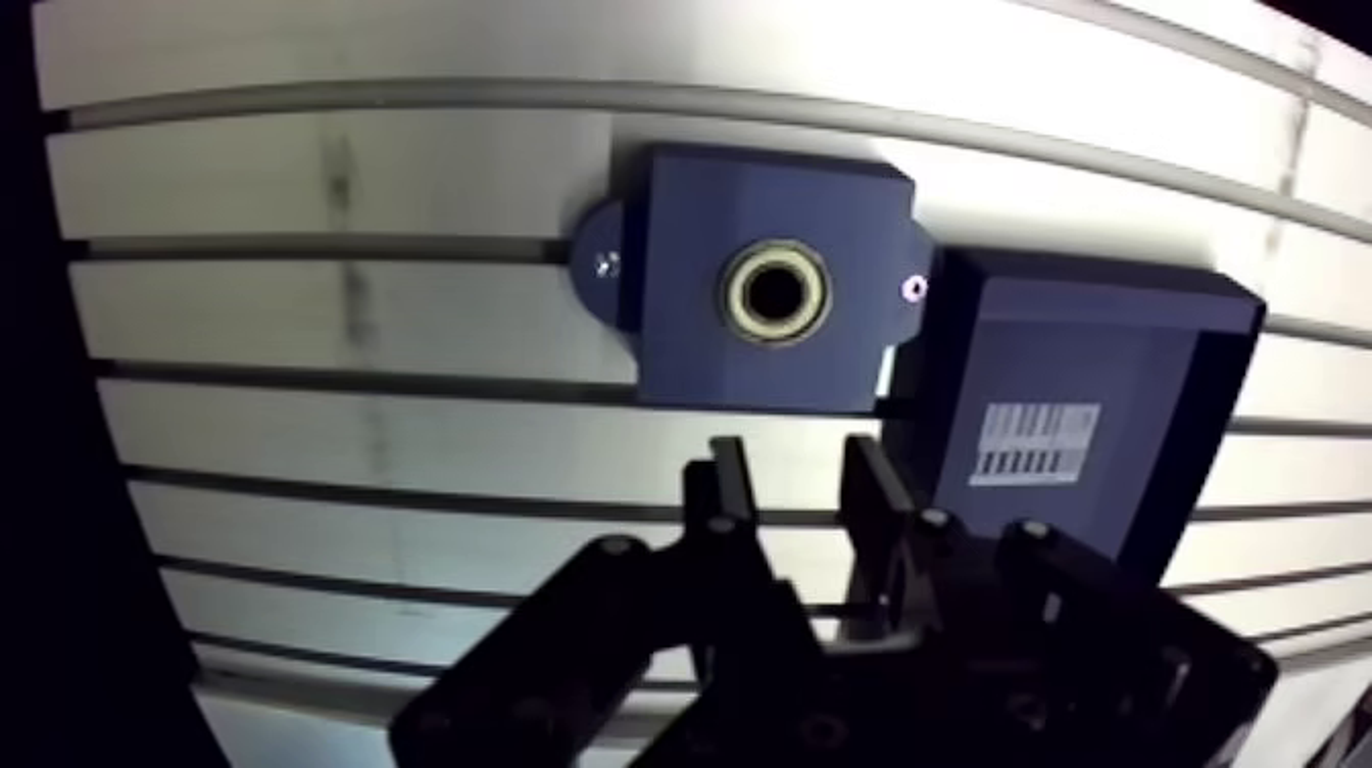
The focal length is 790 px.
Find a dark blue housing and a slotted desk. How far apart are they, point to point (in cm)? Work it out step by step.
Dark blue housing: at (695, 223), depth ~ 21.2 cm
Slotted desk: at (307, 327), depth ~ 25.0 cm
Gap across the image ~ 13.3 cm
Depth gap = 25.0 - 21.2 = 3.8 cm
Straight-line distance = sqrt(gap across the image**2 + depth gap**2) = sqrt(13.3**2 + 3.8**2) = 13.8 cm
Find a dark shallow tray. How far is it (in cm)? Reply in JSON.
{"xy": [1226, 389], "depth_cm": 24.1}
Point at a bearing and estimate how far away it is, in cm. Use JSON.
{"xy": [776, 293], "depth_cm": 22.3}
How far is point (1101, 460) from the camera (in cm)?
27.7
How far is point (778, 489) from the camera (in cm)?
28.7
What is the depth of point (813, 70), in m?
0.21
